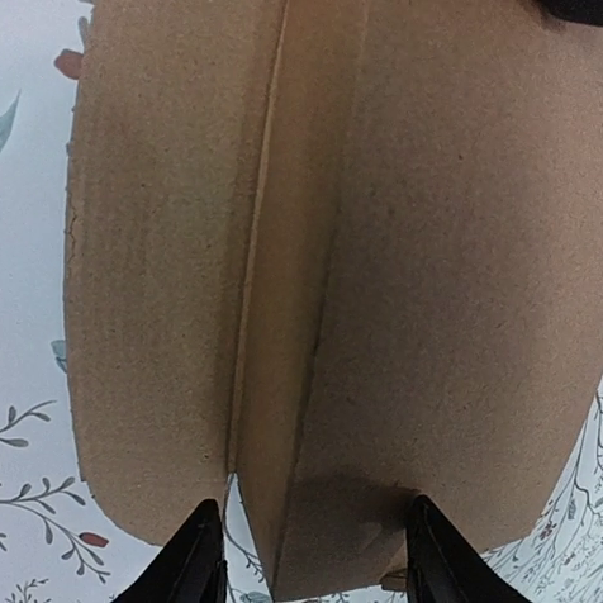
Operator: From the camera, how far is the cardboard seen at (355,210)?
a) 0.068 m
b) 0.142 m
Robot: a)
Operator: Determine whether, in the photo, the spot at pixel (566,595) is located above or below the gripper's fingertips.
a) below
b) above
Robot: a)
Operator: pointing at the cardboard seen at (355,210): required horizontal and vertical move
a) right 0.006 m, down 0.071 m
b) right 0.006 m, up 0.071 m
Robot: b)
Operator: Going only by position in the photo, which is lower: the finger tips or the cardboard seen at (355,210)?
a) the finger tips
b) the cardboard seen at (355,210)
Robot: a)
